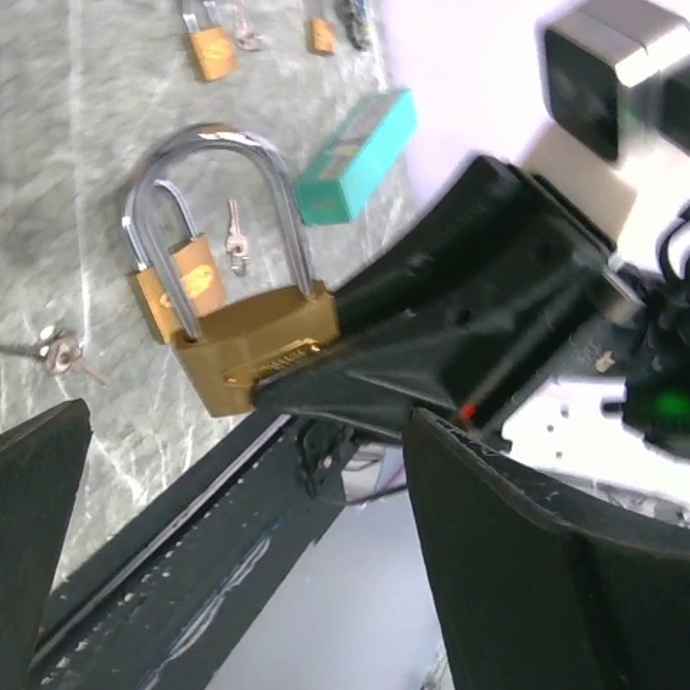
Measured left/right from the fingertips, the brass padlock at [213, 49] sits 3.6 cm left.
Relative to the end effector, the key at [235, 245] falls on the left.
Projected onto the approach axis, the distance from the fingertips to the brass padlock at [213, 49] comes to 32.6 cm.
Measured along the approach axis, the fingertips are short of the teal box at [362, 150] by 36.1 cm.
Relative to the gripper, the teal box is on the right.
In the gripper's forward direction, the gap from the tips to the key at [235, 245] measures 25.1 cm.
